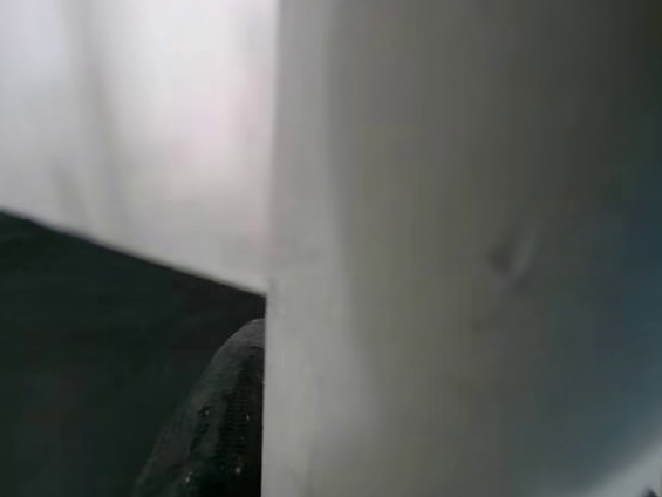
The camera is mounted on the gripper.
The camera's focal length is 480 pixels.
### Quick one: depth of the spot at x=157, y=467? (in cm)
roughly 6.4 centimetres

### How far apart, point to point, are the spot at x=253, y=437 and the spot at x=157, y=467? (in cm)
roughly 1.3 centimetres

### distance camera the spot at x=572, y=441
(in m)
roughly 0.113 metres

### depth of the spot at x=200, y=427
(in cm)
roughly 6.7 centimetres

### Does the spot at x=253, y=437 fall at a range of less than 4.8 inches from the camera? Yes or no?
yes

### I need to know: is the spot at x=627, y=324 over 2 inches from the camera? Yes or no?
yes

